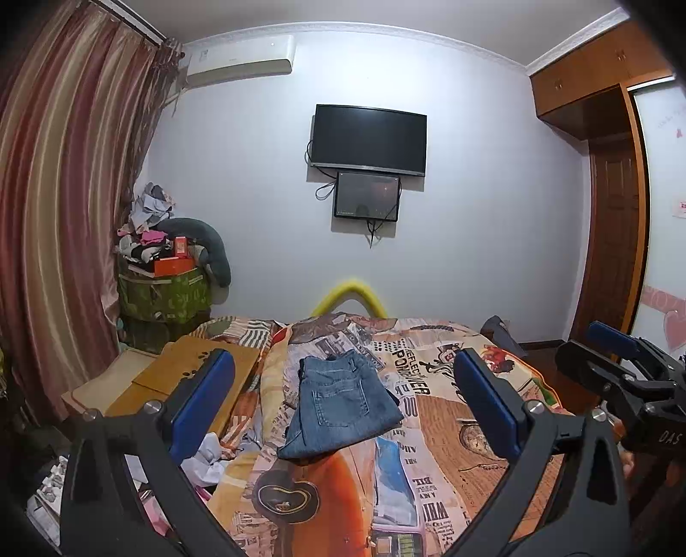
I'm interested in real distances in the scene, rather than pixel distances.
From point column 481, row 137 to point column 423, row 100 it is 0.50 m.
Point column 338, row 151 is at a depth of 1.52 m.
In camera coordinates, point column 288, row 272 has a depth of 1.74 m.
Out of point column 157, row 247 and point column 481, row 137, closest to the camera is point column 157, row 247.
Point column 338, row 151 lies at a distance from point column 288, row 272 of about 0.86 m.
